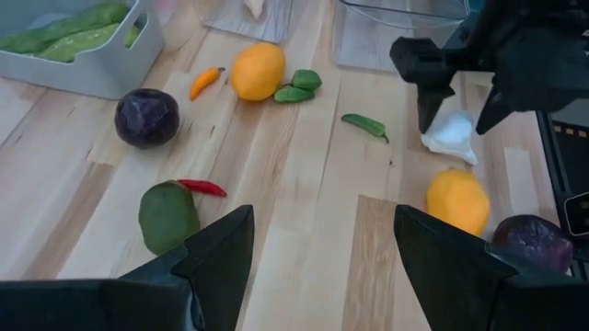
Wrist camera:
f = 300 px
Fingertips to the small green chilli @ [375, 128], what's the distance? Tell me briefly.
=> Around 275 millimeters, I'd say.
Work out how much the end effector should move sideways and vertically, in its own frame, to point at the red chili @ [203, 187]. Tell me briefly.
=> Move 109 millimeters left and 69 millimeters down.
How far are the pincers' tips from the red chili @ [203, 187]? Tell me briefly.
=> 229 millimeters, roughly.
